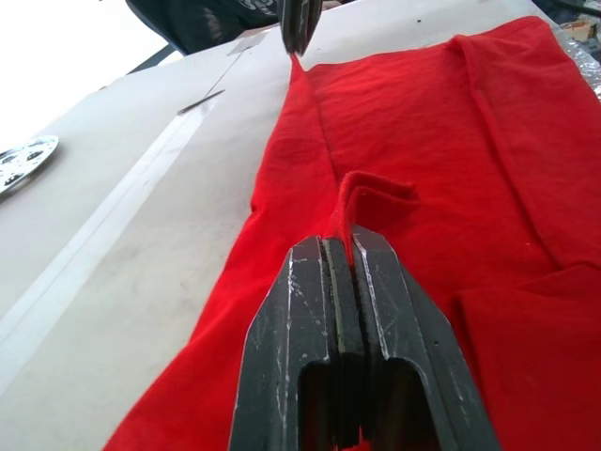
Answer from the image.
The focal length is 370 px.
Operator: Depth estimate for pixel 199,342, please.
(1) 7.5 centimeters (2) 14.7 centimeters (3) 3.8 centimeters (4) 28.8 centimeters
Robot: (2) 14.7 centimeters
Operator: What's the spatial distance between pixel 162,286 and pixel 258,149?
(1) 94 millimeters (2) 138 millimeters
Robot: (2) 138 millimeters
